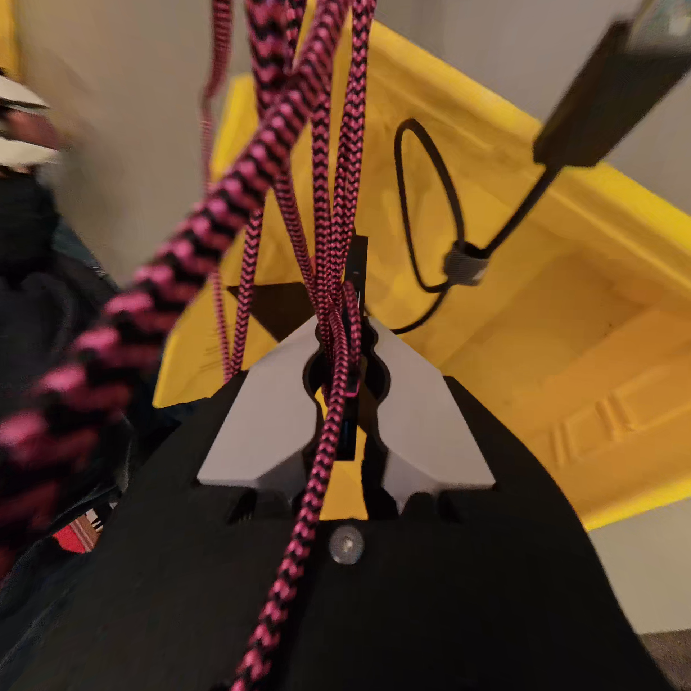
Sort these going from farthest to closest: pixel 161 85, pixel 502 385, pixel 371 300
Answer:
pixel 161 85
pixel 371 300
pixel 502 385

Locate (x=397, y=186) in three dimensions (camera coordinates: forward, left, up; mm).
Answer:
(191, -35, 105)

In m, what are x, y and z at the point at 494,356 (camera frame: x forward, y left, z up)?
(0.193, -0.099, -0.007)

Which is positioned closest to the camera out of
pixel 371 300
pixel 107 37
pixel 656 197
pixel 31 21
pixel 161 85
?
pixel 656 197

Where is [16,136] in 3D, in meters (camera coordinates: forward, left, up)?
(0.332, 0.377, 0.239)

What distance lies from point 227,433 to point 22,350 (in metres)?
0.543

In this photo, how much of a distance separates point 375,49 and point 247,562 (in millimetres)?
146

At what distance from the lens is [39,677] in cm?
3.9

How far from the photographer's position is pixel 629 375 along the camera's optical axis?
4.71 inches

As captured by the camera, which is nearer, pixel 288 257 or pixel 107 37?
pixel 288 257

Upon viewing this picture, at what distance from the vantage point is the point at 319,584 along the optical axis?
4.5 centimetres

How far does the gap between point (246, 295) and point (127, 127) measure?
386 millimetres

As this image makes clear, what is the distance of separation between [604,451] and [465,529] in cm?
9.0

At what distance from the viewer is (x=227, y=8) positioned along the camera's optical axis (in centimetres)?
10.6

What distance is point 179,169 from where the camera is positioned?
302 millimetres

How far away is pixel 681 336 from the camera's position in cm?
11.0

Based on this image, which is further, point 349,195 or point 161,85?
point 161,85

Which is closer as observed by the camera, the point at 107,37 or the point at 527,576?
the point at 527,576

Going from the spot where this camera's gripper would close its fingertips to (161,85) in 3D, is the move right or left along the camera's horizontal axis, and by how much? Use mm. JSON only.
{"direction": "left", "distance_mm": 180}

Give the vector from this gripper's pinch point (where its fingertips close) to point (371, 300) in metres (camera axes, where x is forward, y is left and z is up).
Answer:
(0.075, -0.020, 0.021)

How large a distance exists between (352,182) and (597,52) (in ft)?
0.186

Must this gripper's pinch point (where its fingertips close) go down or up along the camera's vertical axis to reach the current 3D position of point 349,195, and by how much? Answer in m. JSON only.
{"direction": "up", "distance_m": 0.031}

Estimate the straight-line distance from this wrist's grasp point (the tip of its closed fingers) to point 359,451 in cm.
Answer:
13.2

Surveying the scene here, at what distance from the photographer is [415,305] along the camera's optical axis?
0.693 ft

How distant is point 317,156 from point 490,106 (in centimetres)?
5.2

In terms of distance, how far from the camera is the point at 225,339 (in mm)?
160

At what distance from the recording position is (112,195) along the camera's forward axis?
0.381 meters
